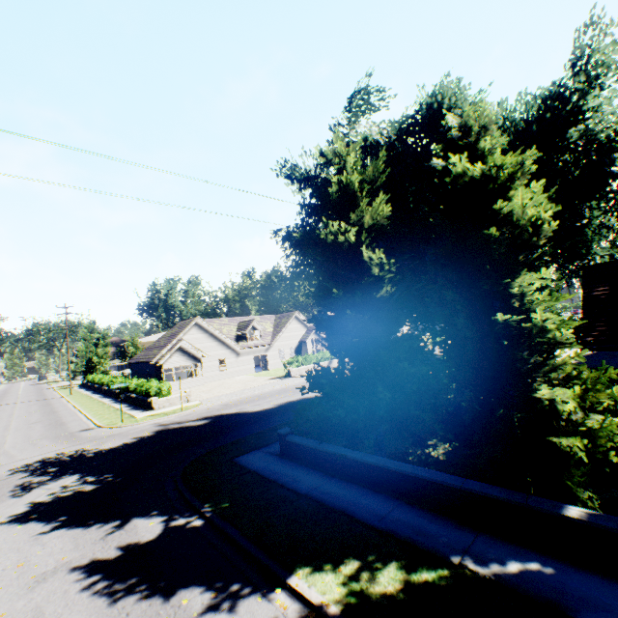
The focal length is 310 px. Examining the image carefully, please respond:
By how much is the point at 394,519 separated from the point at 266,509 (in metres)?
3.13

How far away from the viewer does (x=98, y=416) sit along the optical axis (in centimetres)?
2303

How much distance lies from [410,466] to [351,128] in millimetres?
13248

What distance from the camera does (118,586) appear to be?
234 inches

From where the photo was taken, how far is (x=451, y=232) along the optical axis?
23.7ft

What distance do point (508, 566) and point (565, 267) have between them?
14.6 meters

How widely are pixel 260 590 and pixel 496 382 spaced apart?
644 centimetres

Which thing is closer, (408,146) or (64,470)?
(408,146)

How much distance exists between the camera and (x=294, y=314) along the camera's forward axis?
149ft

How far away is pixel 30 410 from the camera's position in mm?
31234

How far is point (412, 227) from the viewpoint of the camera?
12055 mm

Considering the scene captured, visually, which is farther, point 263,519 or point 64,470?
point 64,470

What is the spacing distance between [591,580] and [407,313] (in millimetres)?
9350

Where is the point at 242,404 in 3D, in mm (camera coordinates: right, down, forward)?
(-4582, 6589, 21406)

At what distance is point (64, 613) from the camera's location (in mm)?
5465

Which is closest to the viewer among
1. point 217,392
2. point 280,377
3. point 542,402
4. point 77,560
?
point 542,402

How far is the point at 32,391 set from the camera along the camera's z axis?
55031 millimetres

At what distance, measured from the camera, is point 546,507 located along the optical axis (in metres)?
5.49

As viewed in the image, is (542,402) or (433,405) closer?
(542,402)

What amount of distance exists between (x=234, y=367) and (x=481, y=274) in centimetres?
3493

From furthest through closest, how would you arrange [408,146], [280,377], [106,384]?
[106,384] > [280,377] > [408,146]

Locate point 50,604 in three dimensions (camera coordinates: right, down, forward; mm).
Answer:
(-4764, 5459, 5699)

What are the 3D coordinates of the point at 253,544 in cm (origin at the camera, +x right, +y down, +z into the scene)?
(-117, 497, 653)
